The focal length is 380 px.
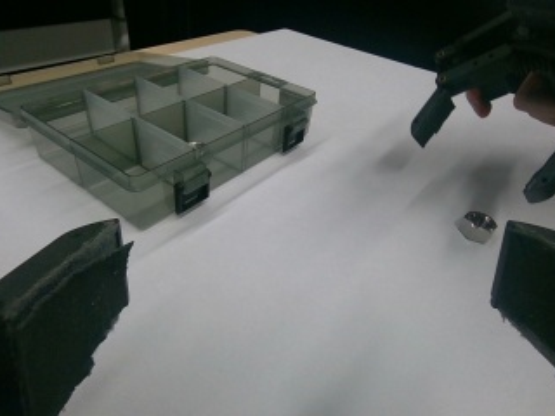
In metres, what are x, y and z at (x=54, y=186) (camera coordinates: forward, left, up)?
(0.262, 0.156, 0.015)

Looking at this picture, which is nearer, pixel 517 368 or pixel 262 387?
pixel 262 387

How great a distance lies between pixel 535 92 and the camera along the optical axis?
26.4 cm

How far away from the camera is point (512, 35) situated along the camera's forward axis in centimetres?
25.1

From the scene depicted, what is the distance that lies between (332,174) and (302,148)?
45 millimetres

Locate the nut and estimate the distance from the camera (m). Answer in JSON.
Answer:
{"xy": [474, 227], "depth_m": 0.261}

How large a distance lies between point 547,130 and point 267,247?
0.399m

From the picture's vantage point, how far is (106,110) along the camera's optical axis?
0.935ft

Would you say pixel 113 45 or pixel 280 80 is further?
pixel 113 45

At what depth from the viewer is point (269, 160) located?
0.320m

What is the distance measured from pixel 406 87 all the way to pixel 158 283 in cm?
42.4

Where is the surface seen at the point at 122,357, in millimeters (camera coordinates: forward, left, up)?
(173, 72, -69)

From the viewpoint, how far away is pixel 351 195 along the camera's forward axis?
294 mm

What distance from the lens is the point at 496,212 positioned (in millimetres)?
297

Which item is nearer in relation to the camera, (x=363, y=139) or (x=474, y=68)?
(x=474, y=68)

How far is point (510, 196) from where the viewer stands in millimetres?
318

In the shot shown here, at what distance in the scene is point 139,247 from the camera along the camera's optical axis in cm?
22.7

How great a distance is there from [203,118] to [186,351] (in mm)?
180
